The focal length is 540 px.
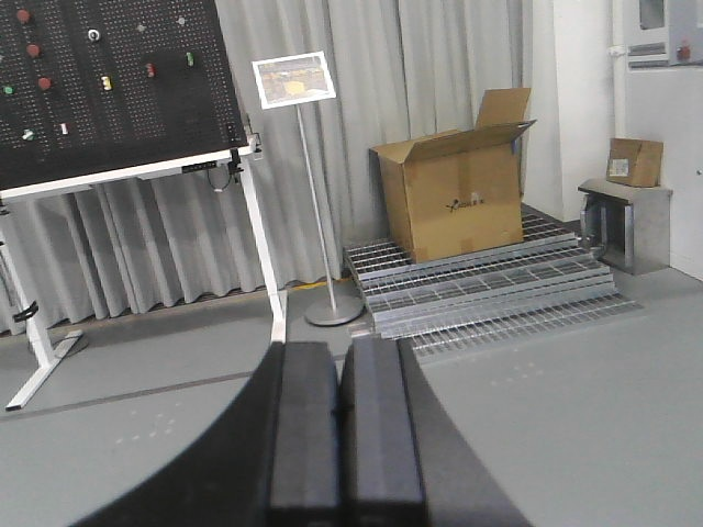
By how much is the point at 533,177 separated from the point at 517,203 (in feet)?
2.216

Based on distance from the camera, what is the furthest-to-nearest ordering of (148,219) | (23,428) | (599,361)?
(148,219) → (23,428) → (599,361)

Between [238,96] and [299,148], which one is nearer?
[238,96]

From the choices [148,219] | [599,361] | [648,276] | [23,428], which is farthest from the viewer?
[148,219]

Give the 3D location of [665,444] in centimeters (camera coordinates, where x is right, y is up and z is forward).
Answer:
(84.9, -53.4, 142.8)

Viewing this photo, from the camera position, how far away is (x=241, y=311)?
2.708m

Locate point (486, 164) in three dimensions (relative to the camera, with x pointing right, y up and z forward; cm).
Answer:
(61.2, 31.8, 227.9)

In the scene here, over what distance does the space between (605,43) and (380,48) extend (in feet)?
3.546

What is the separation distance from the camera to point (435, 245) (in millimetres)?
2336

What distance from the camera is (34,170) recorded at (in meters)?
1.978

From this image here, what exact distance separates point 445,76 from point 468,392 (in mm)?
1667

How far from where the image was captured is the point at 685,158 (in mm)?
2223

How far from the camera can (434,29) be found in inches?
106.15

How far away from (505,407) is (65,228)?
2.222m

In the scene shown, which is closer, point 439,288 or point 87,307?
point 439,288

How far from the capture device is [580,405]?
1.632 m

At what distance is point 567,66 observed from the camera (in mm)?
2684

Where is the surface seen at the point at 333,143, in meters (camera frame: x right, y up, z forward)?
(-0.033, 0.495, 2.774)

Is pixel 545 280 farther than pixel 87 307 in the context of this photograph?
No

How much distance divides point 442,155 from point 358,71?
0.769 m

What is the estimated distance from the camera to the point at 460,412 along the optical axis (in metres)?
1.681

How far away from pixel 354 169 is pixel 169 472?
281.5 centimetres

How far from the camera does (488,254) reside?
2.356 meters
